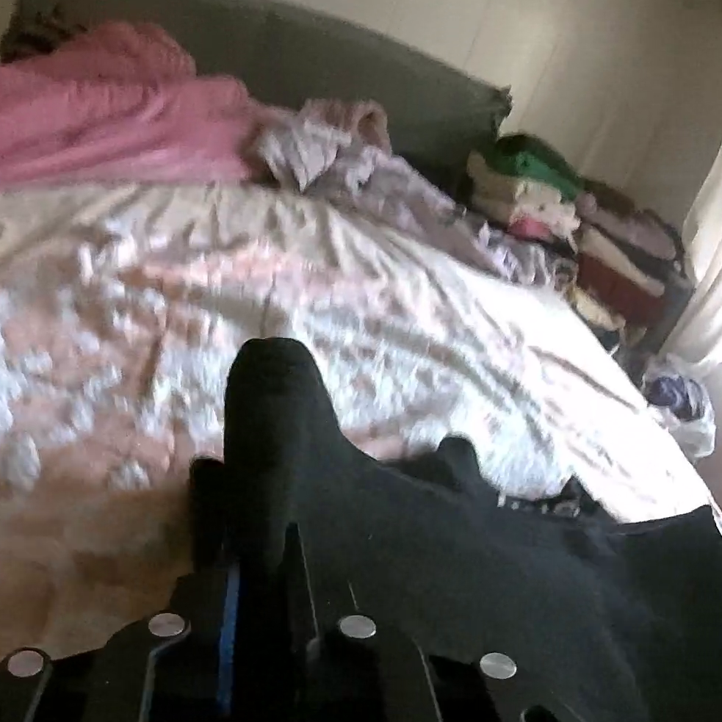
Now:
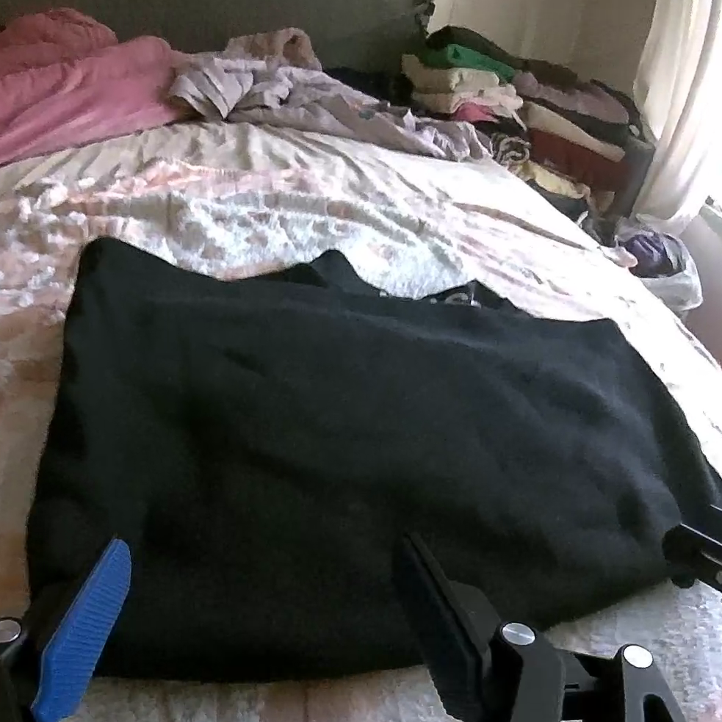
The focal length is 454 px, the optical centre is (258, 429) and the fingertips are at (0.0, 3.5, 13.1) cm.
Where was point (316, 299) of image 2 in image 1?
[453, 513]
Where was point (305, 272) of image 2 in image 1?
[439, 468]
